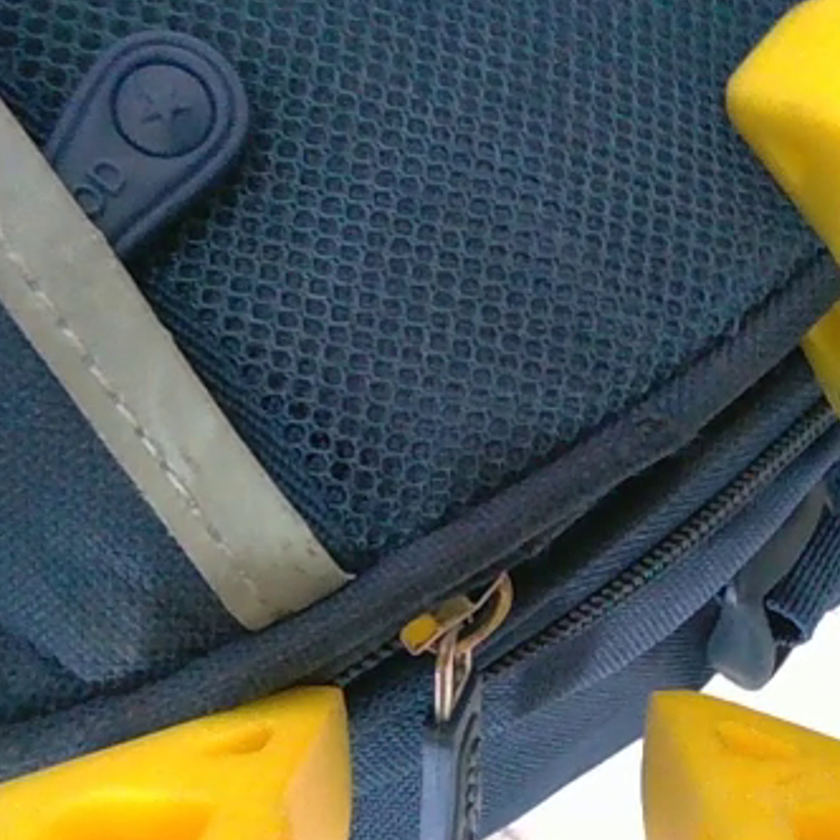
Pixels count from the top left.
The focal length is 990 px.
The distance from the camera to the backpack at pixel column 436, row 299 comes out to 0.092 m.
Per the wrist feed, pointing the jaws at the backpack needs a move up.
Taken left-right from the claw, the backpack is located 0.006 m left.
